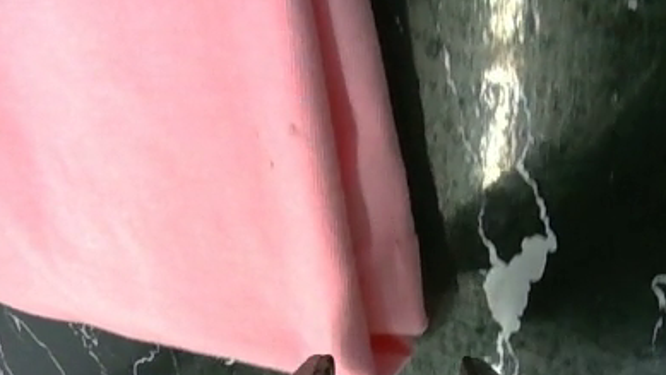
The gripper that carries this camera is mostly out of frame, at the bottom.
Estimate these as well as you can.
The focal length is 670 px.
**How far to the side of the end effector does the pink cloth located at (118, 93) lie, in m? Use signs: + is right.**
-0.061

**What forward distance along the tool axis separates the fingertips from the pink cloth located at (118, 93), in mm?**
47

